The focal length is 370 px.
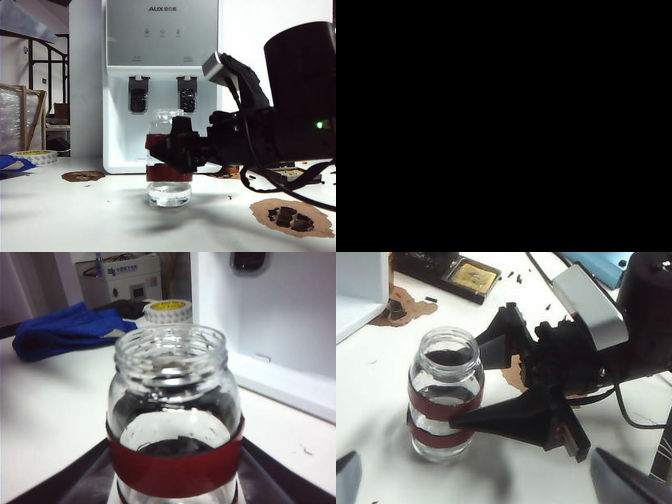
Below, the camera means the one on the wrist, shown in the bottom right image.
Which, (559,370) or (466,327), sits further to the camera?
(466,327)

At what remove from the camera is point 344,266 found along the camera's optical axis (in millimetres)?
402

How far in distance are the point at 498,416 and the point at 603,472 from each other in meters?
0.19

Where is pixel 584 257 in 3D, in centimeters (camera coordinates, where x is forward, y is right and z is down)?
(63.1, 13.3, -20.1)

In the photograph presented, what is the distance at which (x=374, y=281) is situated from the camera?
1.378 ft

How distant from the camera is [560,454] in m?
0.40

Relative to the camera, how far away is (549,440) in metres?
0.29

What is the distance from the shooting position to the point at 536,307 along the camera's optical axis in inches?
21.70

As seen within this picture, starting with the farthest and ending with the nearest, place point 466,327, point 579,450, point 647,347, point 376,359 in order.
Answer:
point 466,327
point 376,359
point 647,347
point 579,450

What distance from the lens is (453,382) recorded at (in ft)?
0.89

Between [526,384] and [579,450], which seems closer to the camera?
[579,450]

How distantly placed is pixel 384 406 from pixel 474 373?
148 millimetres

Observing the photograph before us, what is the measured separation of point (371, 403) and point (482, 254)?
0.34 meters

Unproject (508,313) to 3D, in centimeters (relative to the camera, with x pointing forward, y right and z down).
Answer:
(33.4, 0.4, -5.8)

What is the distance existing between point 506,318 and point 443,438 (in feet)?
0.39

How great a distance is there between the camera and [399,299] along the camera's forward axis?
1.596ft

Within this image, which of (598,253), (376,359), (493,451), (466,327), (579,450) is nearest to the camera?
(579,450)

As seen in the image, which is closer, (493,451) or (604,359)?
(604,359)

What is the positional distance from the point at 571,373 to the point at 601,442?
0.15m

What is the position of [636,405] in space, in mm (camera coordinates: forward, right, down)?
(468, 160, 34)

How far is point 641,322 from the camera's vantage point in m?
0.28

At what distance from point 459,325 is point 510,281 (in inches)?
5.37

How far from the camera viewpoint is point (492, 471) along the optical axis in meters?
0.36
